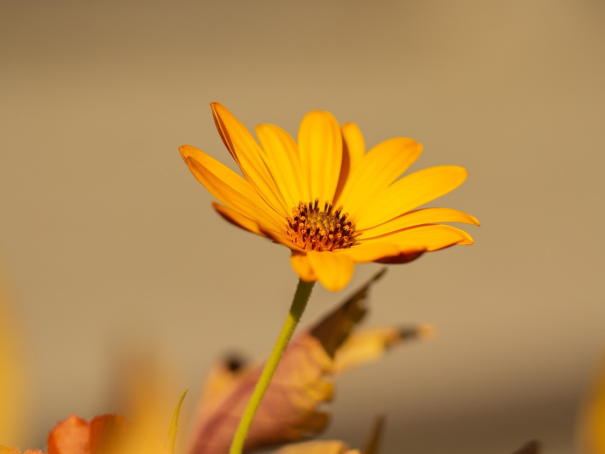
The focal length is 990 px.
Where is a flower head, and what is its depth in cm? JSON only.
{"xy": [330, 196], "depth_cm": 20.2}
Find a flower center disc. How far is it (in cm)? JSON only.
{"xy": [319, 227], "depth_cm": 20.5}
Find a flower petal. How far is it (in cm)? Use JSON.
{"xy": [409, 194], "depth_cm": 19.1}
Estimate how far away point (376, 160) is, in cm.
19.0
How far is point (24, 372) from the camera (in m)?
0.153
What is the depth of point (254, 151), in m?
0.190
